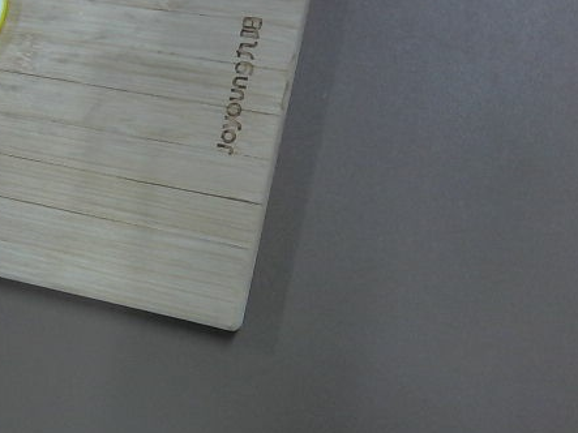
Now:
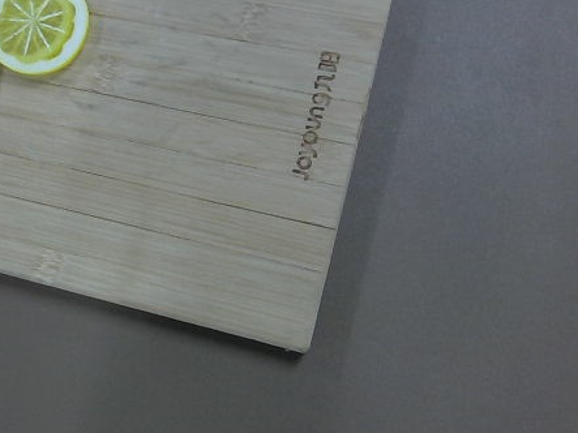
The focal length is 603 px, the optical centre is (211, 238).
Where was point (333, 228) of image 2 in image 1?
[259, 203]
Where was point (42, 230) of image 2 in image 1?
out of view
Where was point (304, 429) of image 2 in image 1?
[240, 406]
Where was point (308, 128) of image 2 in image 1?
[232, 100]
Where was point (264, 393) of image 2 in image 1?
[199, 371]
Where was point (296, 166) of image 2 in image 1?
[221, 140]
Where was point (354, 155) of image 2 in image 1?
[279, 126]
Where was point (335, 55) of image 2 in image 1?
[258, 20]
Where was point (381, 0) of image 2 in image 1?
out of view
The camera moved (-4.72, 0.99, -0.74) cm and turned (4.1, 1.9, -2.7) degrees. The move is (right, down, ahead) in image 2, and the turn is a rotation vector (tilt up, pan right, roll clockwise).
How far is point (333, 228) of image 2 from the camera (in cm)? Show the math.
In image 1: (259, 203)
Lens distortion: small
Without the rotation = (259, 203) rotated by (-4.1, -1.9, 2.7) degrees = (239, 248)
Disparity in x = 239 - 333 = -94 px
Pixels from centre = 239 - 211 = 28 px
Depth = (focal length · move right - pixels from centre · move ahead) / disparity = (603 · (-4.72) - 28 · (-0.74)) / (-94) = (-2846.16 - (-20.72)) / (-94) = -2825.44 / (-94) = 30.1 cm
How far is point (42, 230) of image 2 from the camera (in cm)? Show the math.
In image 1: out of view, so can't triangulate
Depth by eye ≈ 32.8 cm
